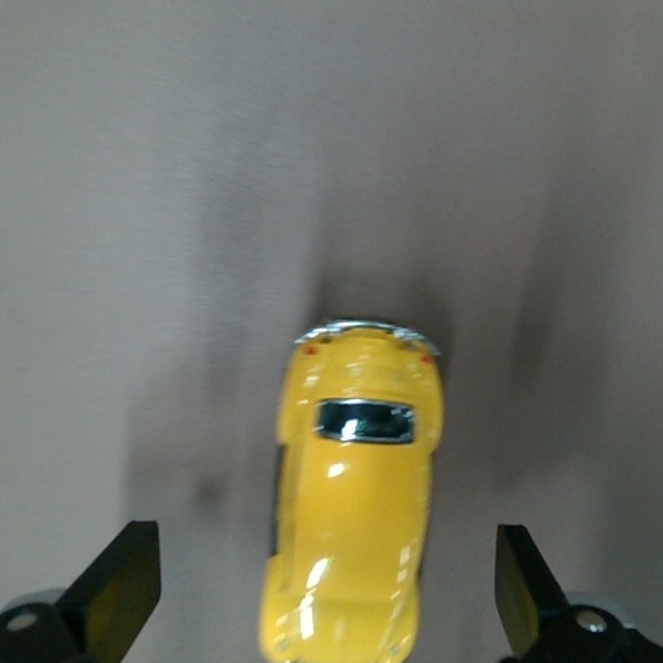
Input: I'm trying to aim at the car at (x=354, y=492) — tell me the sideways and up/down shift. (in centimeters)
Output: 0.8 cm right / 2.1 cm up
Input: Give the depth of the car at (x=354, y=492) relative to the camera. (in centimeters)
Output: about 14.2 cm
